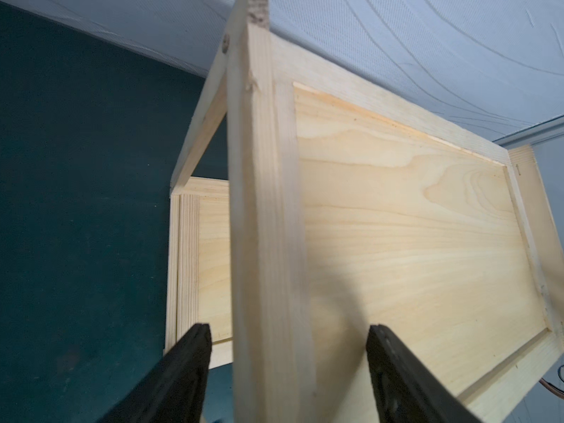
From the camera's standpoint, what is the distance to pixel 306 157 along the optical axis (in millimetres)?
96

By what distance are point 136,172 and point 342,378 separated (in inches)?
10.41

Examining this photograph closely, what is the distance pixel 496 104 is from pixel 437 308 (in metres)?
0.471

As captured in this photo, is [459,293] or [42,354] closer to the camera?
[459,293]

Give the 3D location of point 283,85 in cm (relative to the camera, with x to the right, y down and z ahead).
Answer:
(0.1, -4.7, 9.3)

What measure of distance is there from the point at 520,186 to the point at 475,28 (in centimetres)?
17.5

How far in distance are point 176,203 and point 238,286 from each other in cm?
20.8

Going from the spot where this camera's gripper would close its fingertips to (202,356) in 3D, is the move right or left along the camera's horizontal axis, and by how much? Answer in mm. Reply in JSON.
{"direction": "left", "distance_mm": 34}

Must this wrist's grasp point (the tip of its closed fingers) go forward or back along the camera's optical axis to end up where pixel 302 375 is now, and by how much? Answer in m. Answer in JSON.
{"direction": "back", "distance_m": 0.024}

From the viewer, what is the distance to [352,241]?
10.3 cm

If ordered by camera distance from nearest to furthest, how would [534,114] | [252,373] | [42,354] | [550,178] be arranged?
[252,373], [42,354], [534,114], [550,178]

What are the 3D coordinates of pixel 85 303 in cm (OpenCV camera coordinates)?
(-17.4, 7.7, 22.0)

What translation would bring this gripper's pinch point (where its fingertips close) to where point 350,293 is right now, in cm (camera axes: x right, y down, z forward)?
(2.5, -1.6, 0.0)

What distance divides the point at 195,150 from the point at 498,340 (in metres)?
0.236

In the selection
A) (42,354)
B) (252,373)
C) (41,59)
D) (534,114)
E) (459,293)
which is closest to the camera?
(252,373)

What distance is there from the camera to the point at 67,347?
209 millimetres

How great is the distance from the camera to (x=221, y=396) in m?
0.257

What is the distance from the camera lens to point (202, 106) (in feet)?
0.414

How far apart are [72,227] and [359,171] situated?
0.843ft

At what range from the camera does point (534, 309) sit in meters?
0.193

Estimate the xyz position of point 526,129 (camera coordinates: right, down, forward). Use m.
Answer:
(0.533, -0.168, 0.492)

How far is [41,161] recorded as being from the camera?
0.223m

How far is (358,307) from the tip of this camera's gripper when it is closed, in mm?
30

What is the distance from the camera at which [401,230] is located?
0.123 m

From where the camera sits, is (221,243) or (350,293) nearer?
(350,293)

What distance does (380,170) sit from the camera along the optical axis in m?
0.122

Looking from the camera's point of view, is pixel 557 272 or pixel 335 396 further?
pixel 557 272
